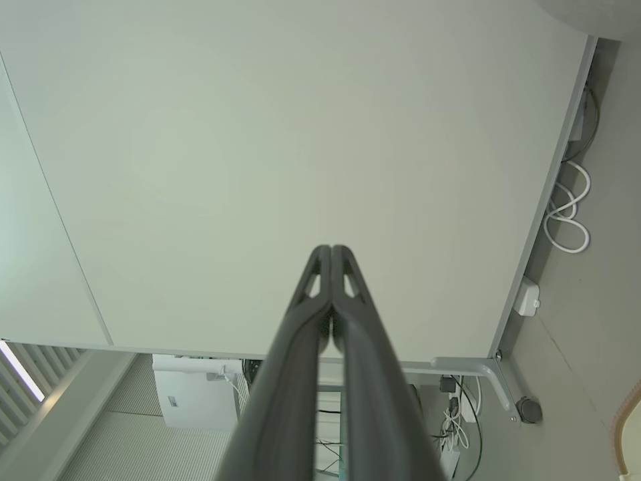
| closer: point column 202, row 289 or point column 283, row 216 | Point column 283, row 216 |
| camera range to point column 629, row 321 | 53.9 cm |
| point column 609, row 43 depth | 57.3 cm |
